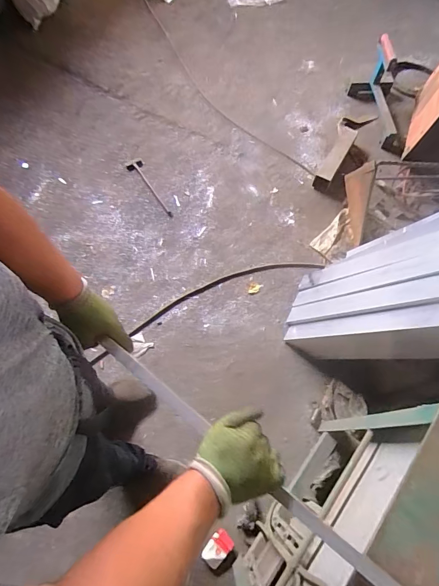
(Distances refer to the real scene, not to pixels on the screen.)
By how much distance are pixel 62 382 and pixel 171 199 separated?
52.51 inches

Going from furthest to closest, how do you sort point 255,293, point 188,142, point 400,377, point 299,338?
point 188,142
point 255,293
point 299,338
point 400,377

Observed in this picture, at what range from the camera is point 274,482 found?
20.75 inches

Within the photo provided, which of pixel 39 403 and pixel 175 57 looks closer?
pixel 39 403

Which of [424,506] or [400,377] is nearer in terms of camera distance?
[424,506]

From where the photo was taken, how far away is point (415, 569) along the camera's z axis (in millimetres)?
588

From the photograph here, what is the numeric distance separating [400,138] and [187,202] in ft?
3.462

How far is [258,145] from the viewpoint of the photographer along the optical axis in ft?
5.814

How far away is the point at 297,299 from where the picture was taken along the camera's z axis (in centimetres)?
147.8

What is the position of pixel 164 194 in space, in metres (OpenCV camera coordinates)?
(-0.257, -0.464, 1.700)

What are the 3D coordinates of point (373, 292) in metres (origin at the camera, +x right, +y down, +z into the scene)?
(0.473, -0.001, 1.111)

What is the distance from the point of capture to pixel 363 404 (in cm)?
130.9

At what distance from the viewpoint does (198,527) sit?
0.446 metres

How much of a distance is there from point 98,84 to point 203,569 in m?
2.257

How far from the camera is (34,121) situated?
1832 mm

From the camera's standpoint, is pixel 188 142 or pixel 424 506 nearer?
pixel 424 506

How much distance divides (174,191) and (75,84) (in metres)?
0.884

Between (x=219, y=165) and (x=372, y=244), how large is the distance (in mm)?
834

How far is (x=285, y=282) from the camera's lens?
1534mm

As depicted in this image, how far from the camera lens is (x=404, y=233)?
1185mm

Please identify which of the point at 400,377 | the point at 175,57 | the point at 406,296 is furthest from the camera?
the point at 175,57

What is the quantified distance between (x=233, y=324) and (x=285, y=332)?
210mm

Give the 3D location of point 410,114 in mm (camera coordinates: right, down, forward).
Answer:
(937, -877, 1773)
